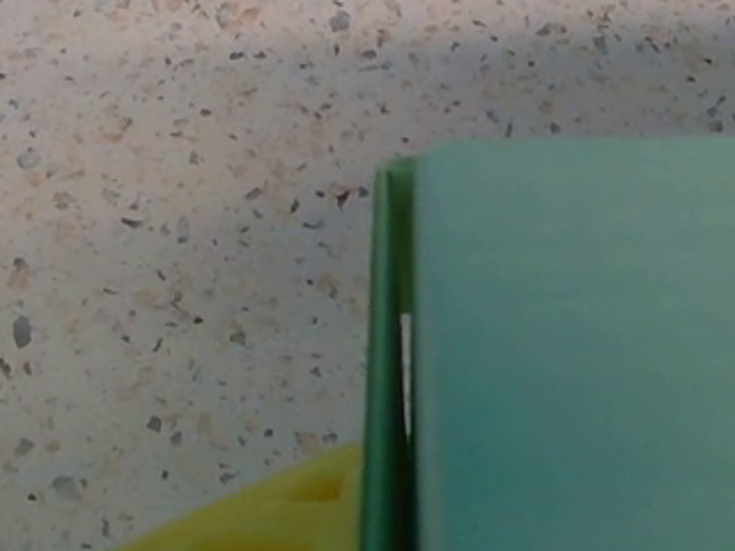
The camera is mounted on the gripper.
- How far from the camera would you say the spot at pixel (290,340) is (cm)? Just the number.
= 16.2
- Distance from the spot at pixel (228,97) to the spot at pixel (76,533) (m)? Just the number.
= 0.083
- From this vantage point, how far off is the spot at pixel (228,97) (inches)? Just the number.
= 7.0
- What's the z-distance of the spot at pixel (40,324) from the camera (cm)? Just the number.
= 16.3
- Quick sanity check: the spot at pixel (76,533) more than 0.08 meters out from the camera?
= yes
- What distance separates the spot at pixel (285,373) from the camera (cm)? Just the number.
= 16.0
